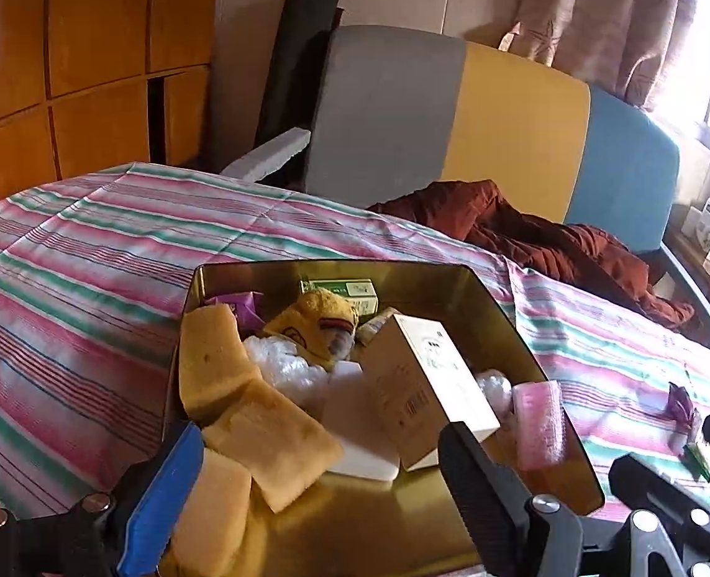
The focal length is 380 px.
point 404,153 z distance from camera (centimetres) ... 100.0
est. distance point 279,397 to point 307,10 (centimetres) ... 117.8
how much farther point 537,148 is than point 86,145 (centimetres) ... 15.9
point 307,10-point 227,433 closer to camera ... point 227,433
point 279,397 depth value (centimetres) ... 23.2
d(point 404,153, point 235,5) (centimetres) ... 87.5
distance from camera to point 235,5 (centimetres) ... 106.9
